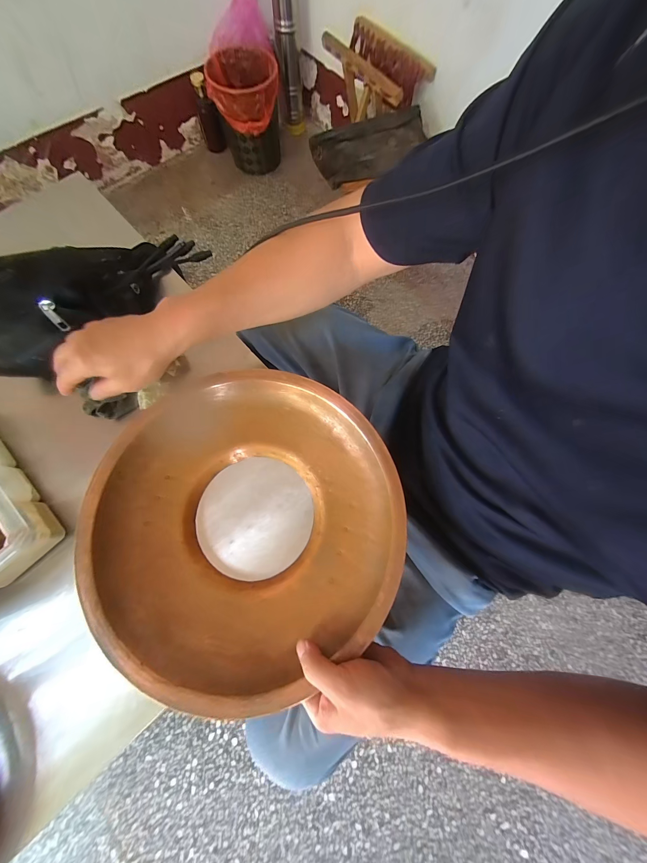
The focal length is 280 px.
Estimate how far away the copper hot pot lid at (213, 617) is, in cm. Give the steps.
Opposite edges: (235, 371), (235, 721)
Physical span ≈ 40.8 cm
Span in pixels = 721 - 371 = 350 px
Depth = focal length × physical span / span in pixels = 280 × 40.8 / 350 = 32.6 cm
